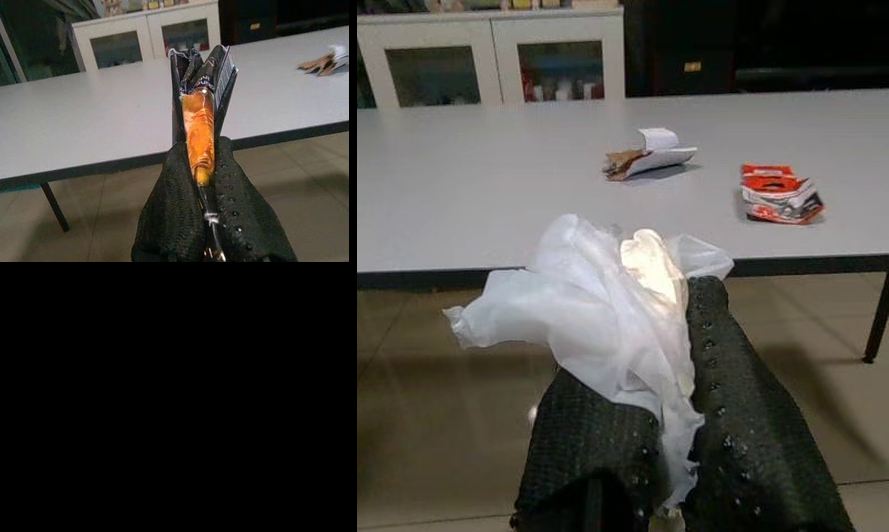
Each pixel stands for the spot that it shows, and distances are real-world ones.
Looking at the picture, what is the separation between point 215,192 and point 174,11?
50.89 inches

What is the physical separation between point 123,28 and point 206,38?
1.397 ft

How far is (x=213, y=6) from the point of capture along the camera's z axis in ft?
4.023

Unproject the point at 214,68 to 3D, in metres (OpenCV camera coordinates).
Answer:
(0.017, -0.025, 0.103)

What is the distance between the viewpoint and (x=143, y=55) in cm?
127.9

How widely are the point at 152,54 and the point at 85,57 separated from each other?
32.8 centimetres

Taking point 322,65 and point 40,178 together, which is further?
point 322,65

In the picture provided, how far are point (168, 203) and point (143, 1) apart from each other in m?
1.536

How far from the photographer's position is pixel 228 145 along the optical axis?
0.094m

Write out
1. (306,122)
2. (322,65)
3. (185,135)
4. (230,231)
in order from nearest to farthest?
1. (230,231)
2. (185,135)
3. (306,122)
4. (322,65)

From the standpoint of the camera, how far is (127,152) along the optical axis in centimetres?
34.2

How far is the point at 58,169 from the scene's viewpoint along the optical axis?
0.330 meters

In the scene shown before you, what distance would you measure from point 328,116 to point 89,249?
103.1 centimetres

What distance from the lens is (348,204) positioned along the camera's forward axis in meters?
1.013

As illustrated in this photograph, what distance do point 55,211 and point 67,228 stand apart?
0.119 m

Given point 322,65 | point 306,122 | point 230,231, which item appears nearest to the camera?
point 230,231

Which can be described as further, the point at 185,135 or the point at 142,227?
the point at 185,135

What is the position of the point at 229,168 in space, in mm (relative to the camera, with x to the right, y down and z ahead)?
(17, 11, 76)

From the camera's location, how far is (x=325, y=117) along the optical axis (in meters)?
0.336

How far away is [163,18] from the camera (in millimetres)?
1224

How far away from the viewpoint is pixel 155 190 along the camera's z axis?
0.072 meters

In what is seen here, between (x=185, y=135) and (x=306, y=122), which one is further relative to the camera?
(x=306, y=122)

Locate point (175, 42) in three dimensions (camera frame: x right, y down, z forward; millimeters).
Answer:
(9, -453, 1306)
